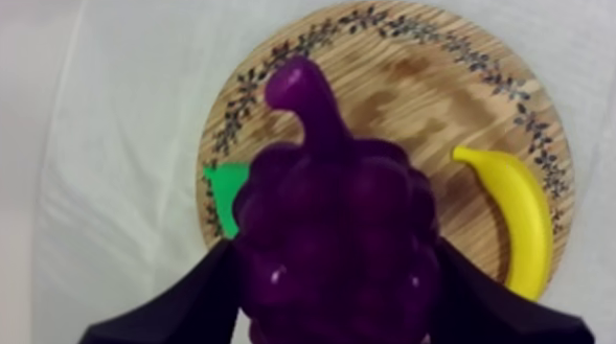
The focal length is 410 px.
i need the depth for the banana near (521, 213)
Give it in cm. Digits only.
25.9
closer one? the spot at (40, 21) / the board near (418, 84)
board near (418, 84)
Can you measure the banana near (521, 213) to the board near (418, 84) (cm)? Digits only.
12.9
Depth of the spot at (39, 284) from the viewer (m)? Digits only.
0.474
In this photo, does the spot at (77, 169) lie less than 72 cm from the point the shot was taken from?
Yes.
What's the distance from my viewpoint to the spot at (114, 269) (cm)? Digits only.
42.4
